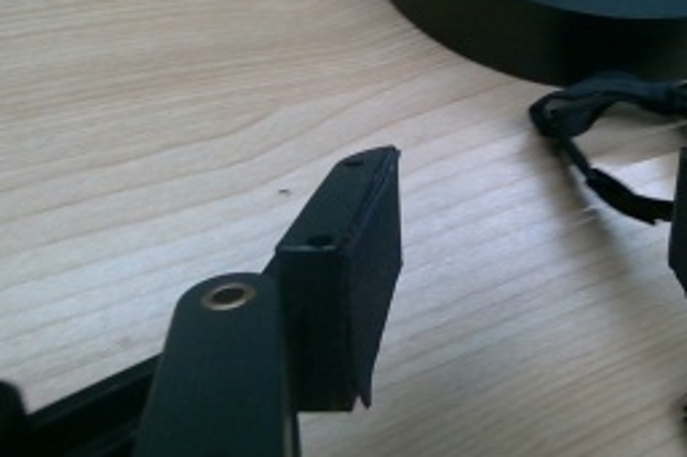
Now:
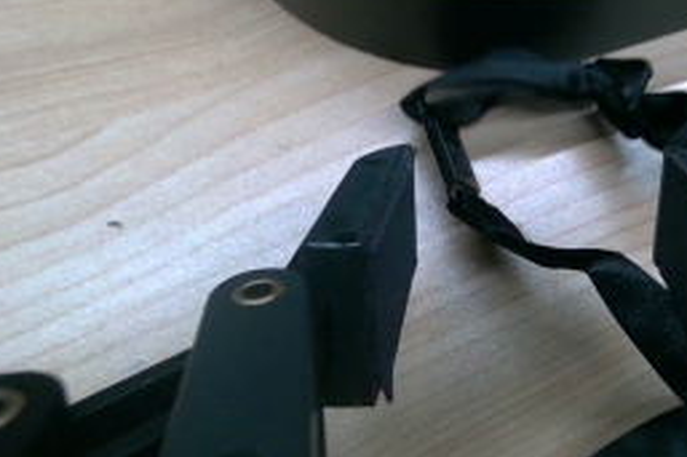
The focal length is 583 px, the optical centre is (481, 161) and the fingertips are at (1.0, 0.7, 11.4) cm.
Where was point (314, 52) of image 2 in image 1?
[443, 63]
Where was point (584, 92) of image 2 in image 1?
[678, 107]
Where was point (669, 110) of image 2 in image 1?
out of view
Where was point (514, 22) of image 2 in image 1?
[622, 46]
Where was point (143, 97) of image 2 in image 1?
[302, 91]
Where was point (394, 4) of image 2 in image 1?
[515, 25]
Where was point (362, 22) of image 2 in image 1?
[486, 40]
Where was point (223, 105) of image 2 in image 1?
[369, 101]
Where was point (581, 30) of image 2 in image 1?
[670, 58]
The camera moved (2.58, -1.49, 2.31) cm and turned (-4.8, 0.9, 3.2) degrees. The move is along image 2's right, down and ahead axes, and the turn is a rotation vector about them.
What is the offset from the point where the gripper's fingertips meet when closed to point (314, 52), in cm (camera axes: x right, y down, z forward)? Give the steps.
Match in image 1: (443, 63)
Lens distortion: small
Corrected for the turn = (443, 63) rotated by (4.8, -0.9, -3.2) degrees = (426, 14)
Disparity in x = 426 - 314 = 112 px
Pixels from centre = 426 - 481 = -55 px
Depth = (focal length · move right - pixels from centre · move ahead) / disparity = (583 · 2.58 - (-55) · 2.31) / 112 = (1504.14 - (-127.05)) / 112 = 1631.19 / 112 = 14.6 cm
Right of the camera = (x - centre x) · depth / focal length = (314 - 481) · 14.6 / 583 = -4.2 cm
Down from the camera = (y - centre y) · depth / focal length = (52 - 161) · 14.6 / 583 = -2.7 cm
From the fingertips = (right, down, depth) - fingertips = (-4.2, -2.7, 14.6) - (1.0, 0.7, 11.4) = (-5.2, -3.4, 3.2) cm
Between the fingers? no
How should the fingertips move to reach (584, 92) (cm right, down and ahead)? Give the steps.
Match in image 1: (678, 107)
Lens distortion: small
Corrected for the turn = (678, 107) rotated by (4.8, -0.9, -3.2) degrees = (665, 47)
Disparity in x = 665 - 584 = 81 px
Pixels from centre = 665 - 481 = 184 px
Depth = (focal length · move right - pixels from centre · move ahead) / disparity = (583 · 2.58 - 184 · 2.31) / 81 = (1504.14 - 425.04) / 81 = 1079.1 / 81 = 13.3 cm
Right of the camera = (x - centre x) · depth / focal length = (584 - 481) · 13.3 / 583 = 2.3 cm
Down from the camera = (y - centre y) · depth / focal length = (92 - 161) · 13.3 / 583 = -1.6 cm
From the fingertips = (right, down, depth) - fingertips = (2.3, -1.6, 13.3) - (1.0, 0.7, 11.4) = (1.3, -2.3, 1.9) cm
Between the fingers? no
